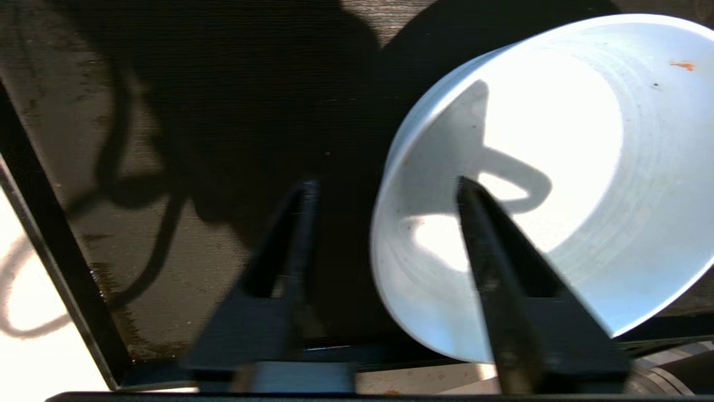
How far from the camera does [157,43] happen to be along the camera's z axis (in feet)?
0.368

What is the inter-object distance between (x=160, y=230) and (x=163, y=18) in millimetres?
79

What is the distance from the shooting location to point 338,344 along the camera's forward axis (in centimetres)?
19.2

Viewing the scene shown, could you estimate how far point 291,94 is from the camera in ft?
0.414

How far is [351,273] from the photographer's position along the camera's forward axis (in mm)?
170

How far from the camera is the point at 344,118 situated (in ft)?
0.436

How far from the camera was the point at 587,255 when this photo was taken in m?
0.150

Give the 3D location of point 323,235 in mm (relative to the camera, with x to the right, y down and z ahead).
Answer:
(-14, 12, 157)

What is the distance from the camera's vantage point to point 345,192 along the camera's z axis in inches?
5.85

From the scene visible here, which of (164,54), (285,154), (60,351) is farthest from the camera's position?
(60,351)

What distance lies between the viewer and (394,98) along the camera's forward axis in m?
0.132

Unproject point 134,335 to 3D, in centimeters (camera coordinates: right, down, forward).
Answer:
(-10.6, 6.1, 17.0)

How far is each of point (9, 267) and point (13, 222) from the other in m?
0.024

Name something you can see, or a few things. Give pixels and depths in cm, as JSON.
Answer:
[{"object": "dish", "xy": [585, 168], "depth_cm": 14.5}, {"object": "tray", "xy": [251, 112], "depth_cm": 12.8}]

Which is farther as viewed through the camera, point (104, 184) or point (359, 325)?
point (359, 325)

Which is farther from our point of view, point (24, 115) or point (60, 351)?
point (60, 351)

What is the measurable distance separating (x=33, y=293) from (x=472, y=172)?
7.75 inches
